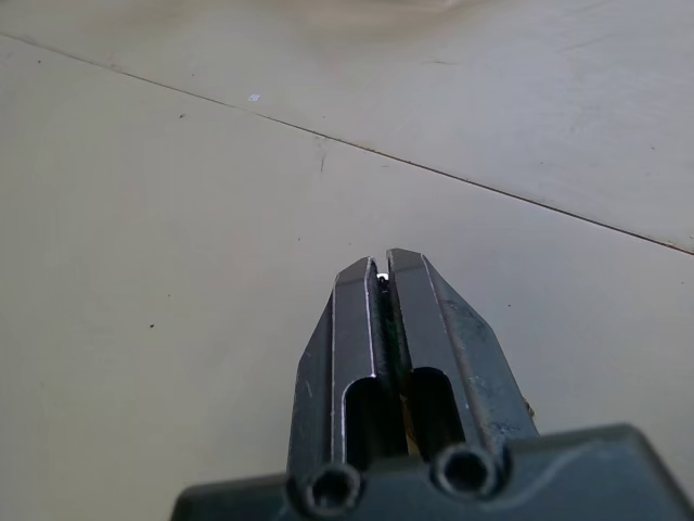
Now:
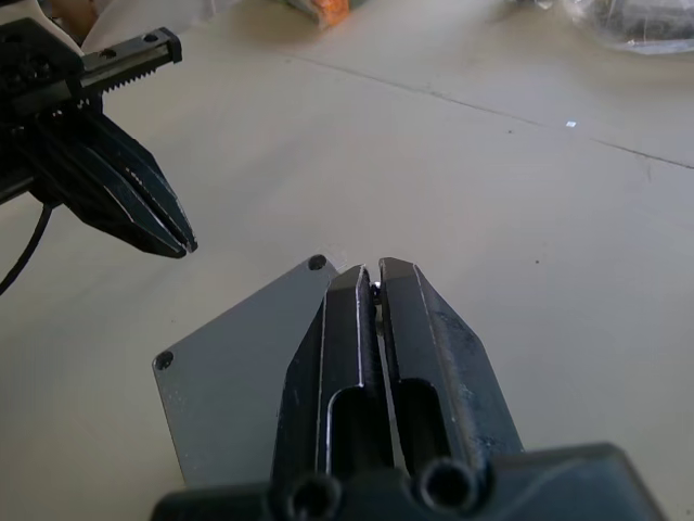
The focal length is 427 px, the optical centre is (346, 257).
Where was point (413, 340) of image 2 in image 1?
on the gripper
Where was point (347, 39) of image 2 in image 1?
out of view
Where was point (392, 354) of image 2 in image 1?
on the gripper
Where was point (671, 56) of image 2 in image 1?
out of view
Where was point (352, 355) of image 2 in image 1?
on the gripper
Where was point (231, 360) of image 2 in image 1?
out of view
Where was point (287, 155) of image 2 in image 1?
out of view
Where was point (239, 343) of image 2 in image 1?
out of view
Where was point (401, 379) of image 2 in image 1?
on the gripper
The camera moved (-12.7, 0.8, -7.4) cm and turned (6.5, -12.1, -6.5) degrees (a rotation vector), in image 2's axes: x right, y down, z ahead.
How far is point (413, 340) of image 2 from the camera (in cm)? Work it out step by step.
Match in image 1: it moves with the camera, so can't triangulate
Estimated depth ≈ 6.6 cm
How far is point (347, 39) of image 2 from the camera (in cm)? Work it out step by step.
Match in image 1: out of view, so can't triangulate
Estimated depth ≈ 43.2 cm
